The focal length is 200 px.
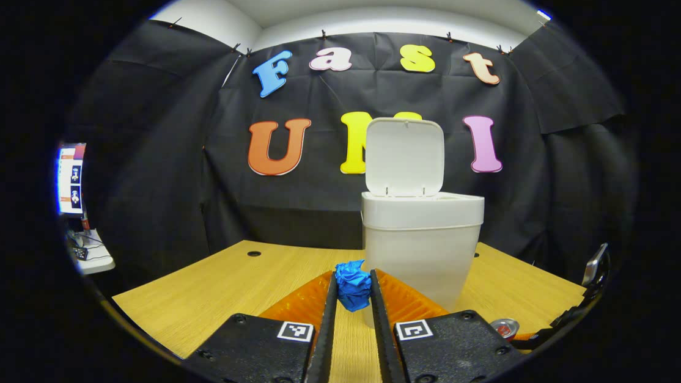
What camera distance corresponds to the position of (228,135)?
0.79 meters

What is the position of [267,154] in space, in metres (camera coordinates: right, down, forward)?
(-0.317, -0.180, 0.787)

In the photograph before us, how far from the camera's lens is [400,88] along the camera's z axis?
29.01 inches

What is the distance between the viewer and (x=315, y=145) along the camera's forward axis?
0.77m

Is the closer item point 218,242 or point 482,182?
point 482,182

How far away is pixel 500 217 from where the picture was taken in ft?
2.08

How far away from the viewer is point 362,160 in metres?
0.76

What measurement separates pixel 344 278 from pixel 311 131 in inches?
29.41

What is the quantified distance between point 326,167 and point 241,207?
0.43 meters

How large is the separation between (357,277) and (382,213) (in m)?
0.12

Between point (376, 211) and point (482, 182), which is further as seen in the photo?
point (482, 182)

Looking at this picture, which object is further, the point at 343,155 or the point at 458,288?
the point at 343,155

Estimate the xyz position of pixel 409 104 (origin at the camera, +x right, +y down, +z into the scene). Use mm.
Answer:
(293, -434, 734)

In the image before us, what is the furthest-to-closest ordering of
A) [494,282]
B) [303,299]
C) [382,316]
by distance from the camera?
[494,282]
[303,299]
[382,316]

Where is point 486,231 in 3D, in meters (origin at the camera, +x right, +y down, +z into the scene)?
(0.640, 0.203, 0.667)

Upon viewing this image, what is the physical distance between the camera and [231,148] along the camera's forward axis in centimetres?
78.9

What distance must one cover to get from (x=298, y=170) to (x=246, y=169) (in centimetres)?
24.9

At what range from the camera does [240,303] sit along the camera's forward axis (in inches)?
12.98

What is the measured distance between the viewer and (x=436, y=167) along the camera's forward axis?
404 millimetres

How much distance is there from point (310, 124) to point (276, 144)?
173mm

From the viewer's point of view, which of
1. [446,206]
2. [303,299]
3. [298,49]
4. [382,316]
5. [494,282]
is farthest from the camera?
[298,49]

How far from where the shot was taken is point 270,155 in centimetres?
78.8

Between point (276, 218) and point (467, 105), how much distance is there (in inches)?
40.43
